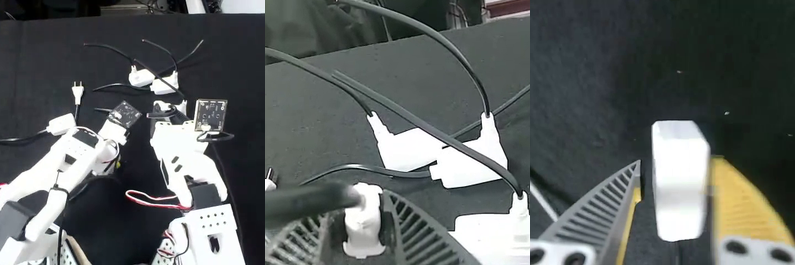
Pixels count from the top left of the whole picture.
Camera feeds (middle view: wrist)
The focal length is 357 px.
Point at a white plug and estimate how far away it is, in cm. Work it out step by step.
Position in the image: (361, 222)
Edge pixels: (345, 220), (380, 220)
Size in the image = 380 - 345 = 35 px
Actual size ~ 1.2 cm
Depth = focal length * actual size / size in the image = 357 * 1.2 / 35 = 12.2 cm
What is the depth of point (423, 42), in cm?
40.7
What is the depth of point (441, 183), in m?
0.28
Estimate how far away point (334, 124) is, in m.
0.36
